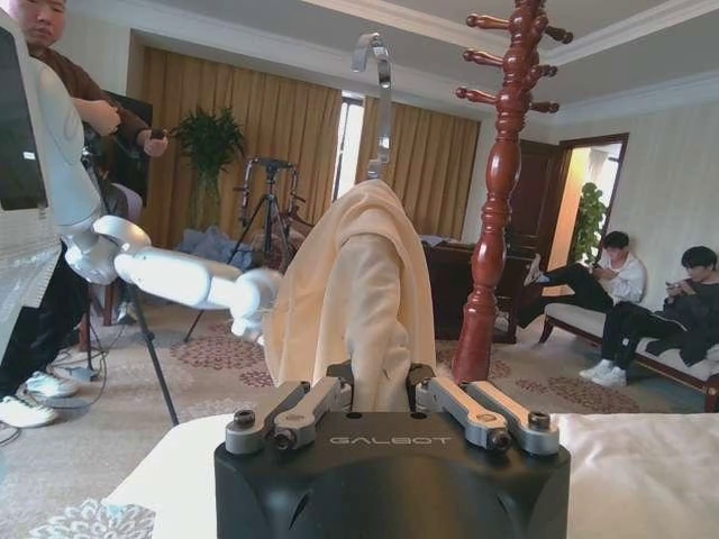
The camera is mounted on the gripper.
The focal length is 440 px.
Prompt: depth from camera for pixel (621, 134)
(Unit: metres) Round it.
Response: 4.4 meters

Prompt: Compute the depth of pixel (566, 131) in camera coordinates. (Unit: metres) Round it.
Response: 5.1 meters

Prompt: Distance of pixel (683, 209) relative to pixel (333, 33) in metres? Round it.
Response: 3.4 meters

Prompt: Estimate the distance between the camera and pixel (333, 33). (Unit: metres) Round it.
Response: 3.9 meters

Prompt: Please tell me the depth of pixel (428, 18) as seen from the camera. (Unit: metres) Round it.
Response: 3.7 meters

